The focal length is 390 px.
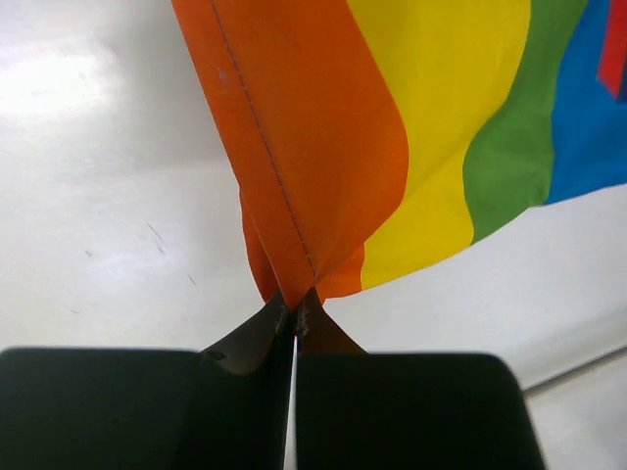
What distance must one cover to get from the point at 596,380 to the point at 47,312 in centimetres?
61.2

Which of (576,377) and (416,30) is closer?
(416,30)

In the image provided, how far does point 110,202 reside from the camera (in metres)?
0.214

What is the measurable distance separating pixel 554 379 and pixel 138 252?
499 mm

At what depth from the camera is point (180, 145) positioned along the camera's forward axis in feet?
0.693

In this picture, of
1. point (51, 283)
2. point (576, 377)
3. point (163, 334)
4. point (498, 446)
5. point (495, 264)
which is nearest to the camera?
point (498, 446)

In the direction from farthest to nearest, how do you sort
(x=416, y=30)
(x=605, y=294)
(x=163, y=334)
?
(x=605, y=294) > (x=163, y=334) > (x=416, y=30)

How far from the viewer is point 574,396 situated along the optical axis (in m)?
0.503

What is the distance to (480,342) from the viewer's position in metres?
0.387

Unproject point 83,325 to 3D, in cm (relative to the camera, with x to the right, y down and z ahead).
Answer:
(-14.7, 5.6, 24.4)

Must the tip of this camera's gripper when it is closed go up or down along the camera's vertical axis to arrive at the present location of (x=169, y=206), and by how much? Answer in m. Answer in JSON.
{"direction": "up", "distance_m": 0.036}

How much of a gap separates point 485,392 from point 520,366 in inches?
18.87

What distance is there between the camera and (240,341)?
8.5 cm

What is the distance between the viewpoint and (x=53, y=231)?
212 millimetres

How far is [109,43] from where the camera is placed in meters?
0.180

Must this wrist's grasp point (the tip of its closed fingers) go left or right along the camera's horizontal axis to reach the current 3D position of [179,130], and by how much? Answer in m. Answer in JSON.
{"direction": "left", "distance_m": 0.066}

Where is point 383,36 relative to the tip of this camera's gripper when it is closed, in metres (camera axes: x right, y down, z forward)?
(0.036, -0.104, 0.015)

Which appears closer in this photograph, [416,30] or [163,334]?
[416,30]

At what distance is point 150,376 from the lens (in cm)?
3.3

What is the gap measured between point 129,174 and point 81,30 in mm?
70

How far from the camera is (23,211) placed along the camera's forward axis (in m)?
0.202

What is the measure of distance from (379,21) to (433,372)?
0.168m

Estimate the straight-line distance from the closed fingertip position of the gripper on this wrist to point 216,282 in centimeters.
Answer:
12.5

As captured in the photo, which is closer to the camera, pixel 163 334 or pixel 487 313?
pixel 163 334

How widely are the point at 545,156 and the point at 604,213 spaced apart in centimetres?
18.5

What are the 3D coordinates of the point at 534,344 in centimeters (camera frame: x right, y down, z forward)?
(24.4, 11.7, 42.2)

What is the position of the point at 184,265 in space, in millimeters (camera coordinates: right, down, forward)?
(-83, 17, 246)
